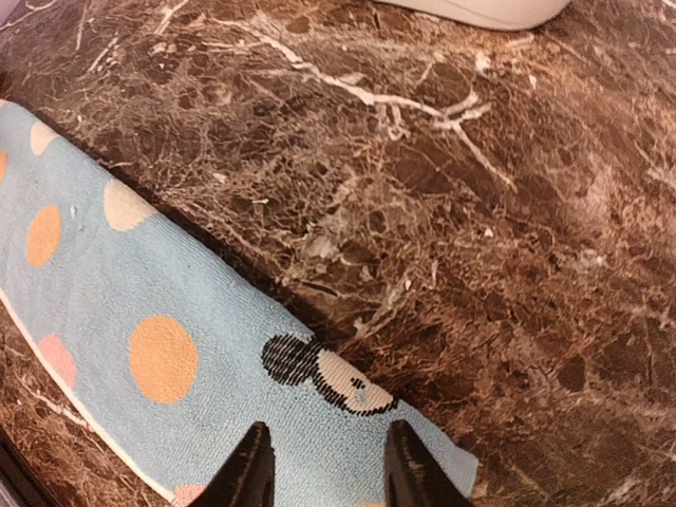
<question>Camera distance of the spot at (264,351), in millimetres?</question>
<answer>Looks like 147 mm.</answer>
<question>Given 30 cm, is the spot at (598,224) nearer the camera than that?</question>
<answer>Yes</answer>
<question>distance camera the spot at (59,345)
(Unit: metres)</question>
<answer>Estimated at 0.177 m.</answer>
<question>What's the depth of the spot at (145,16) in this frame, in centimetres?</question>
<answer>I'd say 23.6 cm.</answer>
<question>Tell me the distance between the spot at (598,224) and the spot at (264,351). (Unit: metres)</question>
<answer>I get 0.170 m.</answer>
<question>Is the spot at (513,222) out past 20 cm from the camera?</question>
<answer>No</answer>
